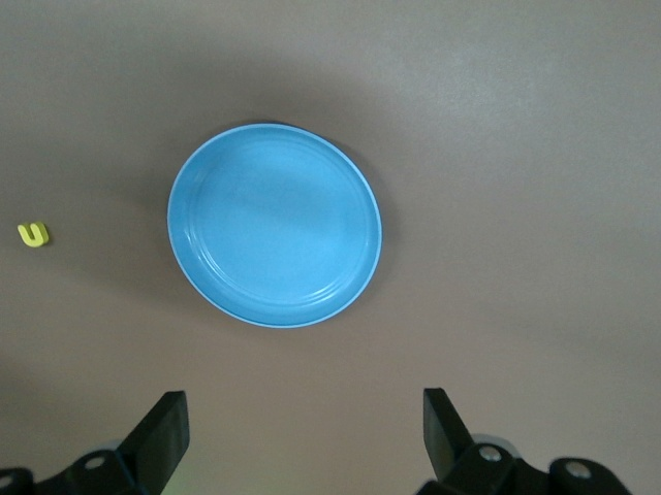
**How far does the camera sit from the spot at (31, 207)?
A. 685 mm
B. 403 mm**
B

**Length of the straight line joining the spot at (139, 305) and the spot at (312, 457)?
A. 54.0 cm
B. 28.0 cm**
B

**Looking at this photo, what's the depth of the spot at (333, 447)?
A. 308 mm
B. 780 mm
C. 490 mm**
C

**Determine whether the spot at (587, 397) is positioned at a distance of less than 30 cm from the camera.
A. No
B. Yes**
A

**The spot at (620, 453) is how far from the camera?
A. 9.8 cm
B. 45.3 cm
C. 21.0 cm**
B

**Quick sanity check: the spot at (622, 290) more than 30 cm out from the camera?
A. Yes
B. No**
A

